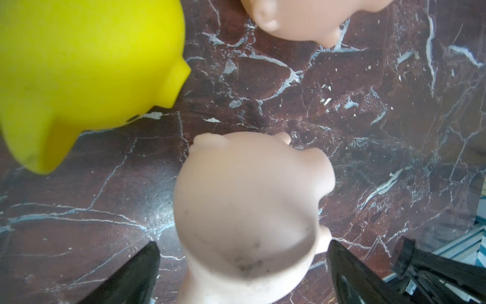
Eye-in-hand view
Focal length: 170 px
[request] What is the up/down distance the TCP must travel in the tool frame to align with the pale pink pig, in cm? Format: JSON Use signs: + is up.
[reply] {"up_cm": 2.7}
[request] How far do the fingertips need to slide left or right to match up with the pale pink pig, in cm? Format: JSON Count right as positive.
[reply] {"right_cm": 0.4}
